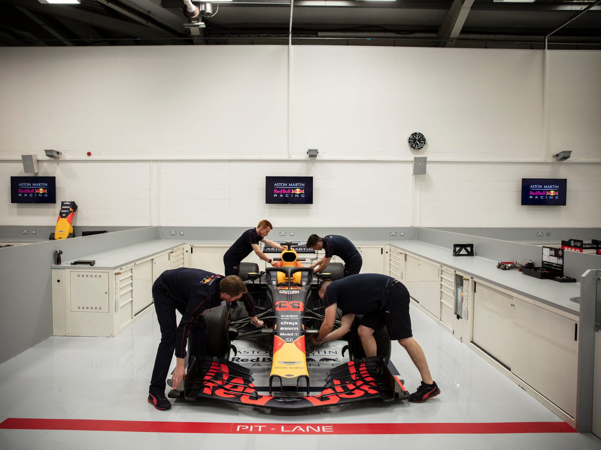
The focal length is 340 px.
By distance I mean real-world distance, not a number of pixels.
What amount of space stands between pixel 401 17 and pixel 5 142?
8261 mm

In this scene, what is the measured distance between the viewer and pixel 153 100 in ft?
21.7

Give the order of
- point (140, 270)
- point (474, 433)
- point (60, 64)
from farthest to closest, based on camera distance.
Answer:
point (60, 64) → point (140, 270) → point (474, 433)

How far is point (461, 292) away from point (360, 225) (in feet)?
10.4

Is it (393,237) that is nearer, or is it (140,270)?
(140,270)

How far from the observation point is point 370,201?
6.84 metres

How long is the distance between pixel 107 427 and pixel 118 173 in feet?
18.1

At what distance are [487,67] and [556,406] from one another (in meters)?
6.49

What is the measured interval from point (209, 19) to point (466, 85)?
5280 mm

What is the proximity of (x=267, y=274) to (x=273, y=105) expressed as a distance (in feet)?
14.0

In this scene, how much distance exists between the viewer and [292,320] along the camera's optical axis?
285 centimetres

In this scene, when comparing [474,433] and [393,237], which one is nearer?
[474,433]

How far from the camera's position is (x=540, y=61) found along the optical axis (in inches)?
271

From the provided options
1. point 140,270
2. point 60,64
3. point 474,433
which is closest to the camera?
point 474,433

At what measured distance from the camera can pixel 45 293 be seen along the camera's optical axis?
360cm

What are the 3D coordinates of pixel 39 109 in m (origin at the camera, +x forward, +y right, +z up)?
(6.56, -5.13, 2.26)

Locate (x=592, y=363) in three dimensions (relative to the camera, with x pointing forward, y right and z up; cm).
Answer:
(214, 176, -84)

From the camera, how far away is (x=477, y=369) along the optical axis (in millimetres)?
3102

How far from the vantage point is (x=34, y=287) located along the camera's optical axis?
11.3 ft

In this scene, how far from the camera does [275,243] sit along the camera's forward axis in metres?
4.78

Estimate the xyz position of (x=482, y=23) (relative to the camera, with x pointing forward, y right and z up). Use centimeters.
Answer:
(716, 371, 414)

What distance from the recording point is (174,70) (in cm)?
663

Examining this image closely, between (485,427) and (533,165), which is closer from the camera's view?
(485,427)
